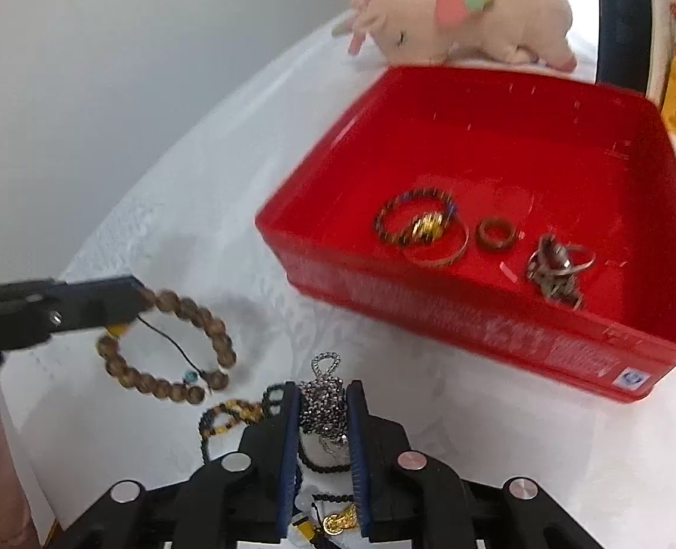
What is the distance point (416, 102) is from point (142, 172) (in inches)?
17.00

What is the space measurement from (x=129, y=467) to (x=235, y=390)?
0.354 feet

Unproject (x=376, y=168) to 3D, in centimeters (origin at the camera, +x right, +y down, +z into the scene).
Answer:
(3.5, -9.5, 31.8)

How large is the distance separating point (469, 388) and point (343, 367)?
7.5cm

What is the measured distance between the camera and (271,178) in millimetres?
363

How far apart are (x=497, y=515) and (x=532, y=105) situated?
0.319m

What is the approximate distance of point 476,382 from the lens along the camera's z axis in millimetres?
183

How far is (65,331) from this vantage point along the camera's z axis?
11.7 cm

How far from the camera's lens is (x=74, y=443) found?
0.769 feet

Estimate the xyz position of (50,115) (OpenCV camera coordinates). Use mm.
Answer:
(-392, -230, 353)

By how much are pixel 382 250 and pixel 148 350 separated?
207 millimetres

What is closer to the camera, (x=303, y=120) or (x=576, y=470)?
(x=576, y=470)

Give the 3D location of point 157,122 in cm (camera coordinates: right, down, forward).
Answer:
(-28.9, -25.2, 50.5)

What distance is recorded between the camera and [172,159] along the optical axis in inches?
19.66

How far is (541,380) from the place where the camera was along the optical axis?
171 millimetres

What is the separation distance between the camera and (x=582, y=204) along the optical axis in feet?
0.758

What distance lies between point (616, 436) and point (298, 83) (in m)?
0.577

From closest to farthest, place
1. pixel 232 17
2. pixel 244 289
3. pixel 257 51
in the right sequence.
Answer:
pixel 244 289 → pixel 232 17 → pixel 257 51

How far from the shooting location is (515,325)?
152 mm

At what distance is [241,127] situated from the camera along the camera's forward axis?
0.476m

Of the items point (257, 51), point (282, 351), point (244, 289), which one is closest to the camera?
point (282, 351)

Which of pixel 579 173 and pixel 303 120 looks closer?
pixel 579 173

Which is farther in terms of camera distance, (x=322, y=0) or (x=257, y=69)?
(x=322, y=0)
